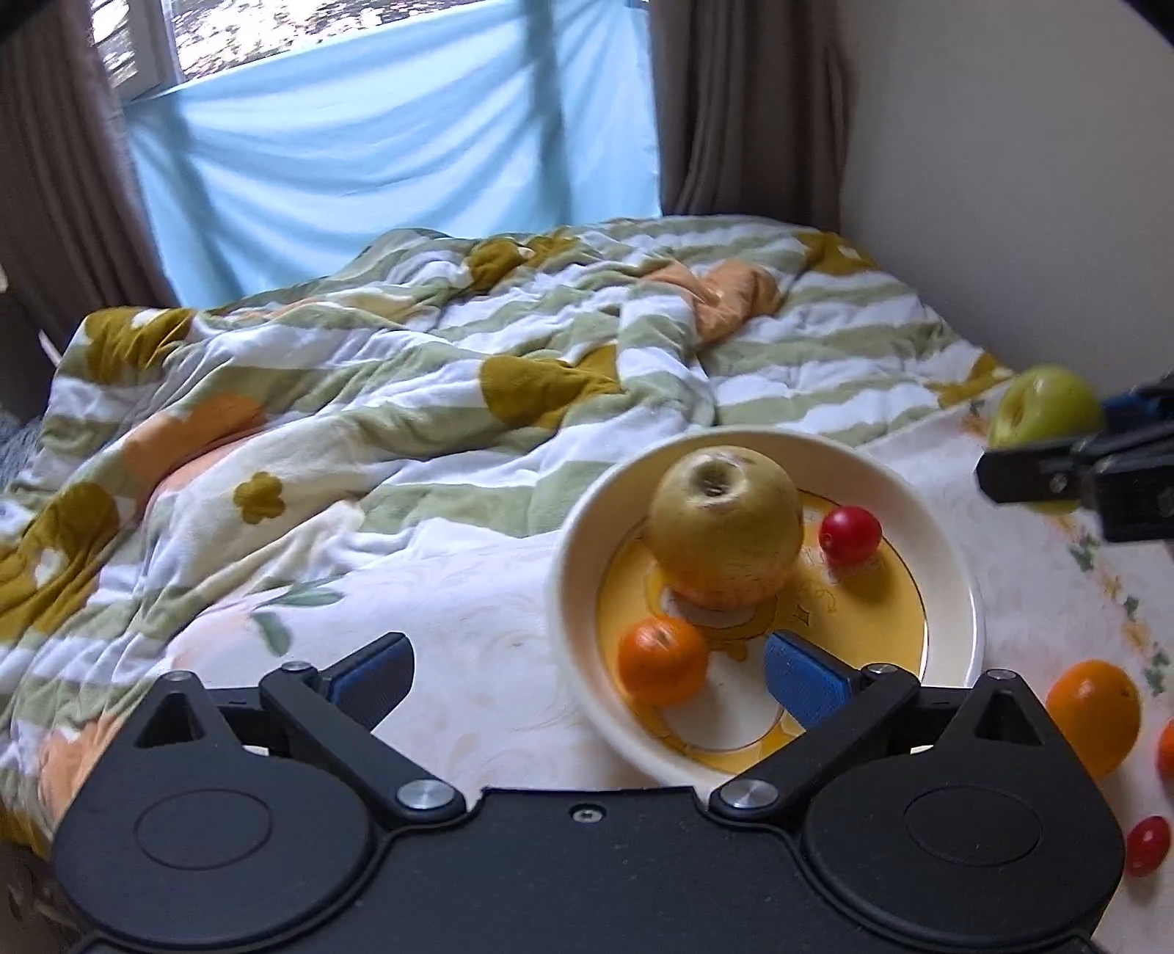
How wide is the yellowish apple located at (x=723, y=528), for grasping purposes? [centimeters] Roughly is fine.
7 cm
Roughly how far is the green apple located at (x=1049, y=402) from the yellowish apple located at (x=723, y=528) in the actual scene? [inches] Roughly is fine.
5 in
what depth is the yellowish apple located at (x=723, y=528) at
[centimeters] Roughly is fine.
21 cm
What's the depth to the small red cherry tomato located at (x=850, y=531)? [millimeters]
242 mm
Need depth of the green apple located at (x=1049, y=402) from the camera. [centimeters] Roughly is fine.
13 cm
